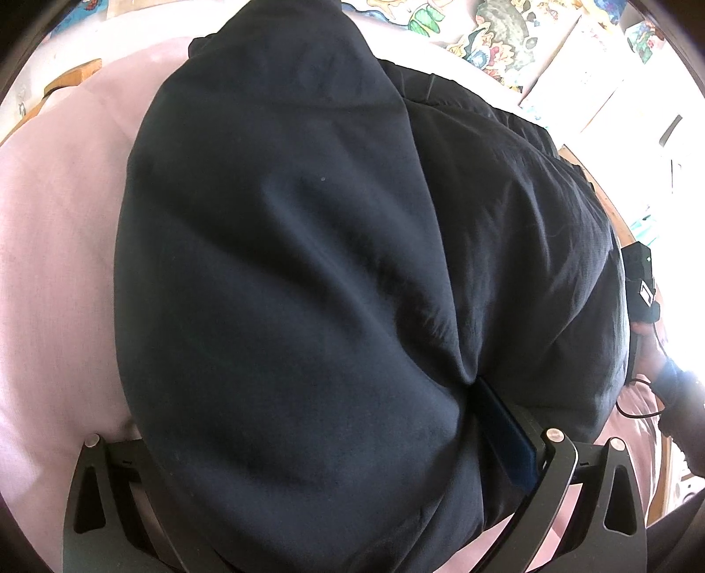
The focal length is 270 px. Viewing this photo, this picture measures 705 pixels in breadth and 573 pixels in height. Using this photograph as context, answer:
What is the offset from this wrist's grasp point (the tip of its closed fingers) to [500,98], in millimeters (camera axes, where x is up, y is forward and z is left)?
(466, 273, -318)

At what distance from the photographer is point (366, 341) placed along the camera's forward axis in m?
0.09

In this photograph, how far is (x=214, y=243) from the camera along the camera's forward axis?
0.07 m

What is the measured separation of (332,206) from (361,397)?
0.06 metres

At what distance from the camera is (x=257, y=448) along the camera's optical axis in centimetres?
6.6

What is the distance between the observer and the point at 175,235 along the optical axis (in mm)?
69

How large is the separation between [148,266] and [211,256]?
2.3 cm

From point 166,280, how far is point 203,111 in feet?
0.21

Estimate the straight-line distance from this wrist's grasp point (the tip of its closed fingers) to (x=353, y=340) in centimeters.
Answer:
5.3

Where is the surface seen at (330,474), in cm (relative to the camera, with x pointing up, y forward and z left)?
(-5.5, 7.1, 0.8)

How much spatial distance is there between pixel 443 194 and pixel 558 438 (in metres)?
0.11

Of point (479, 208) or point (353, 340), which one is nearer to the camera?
point (353, 340)

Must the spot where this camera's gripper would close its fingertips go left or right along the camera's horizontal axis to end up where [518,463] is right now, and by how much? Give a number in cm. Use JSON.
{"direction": "right", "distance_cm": 5.5}

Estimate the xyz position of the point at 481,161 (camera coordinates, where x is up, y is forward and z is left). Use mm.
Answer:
(65, 108, -61)

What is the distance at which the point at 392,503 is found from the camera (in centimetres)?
7.5

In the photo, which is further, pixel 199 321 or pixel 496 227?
pixel 496 227

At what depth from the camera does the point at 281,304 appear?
0.249 feet

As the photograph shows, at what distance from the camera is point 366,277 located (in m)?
0.09

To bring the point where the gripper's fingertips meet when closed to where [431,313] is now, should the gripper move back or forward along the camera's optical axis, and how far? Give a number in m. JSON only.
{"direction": "back", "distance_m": 0.038}

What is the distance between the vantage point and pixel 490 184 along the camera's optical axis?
4.21 inches

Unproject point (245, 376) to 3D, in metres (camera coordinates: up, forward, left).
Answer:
(-0.022, 0.069, 0.030)

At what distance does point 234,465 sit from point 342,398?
0.04 m

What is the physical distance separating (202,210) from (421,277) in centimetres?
7.6

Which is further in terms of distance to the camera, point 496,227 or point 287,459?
point 496,227

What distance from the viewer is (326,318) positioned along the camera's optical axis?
80 millimetres
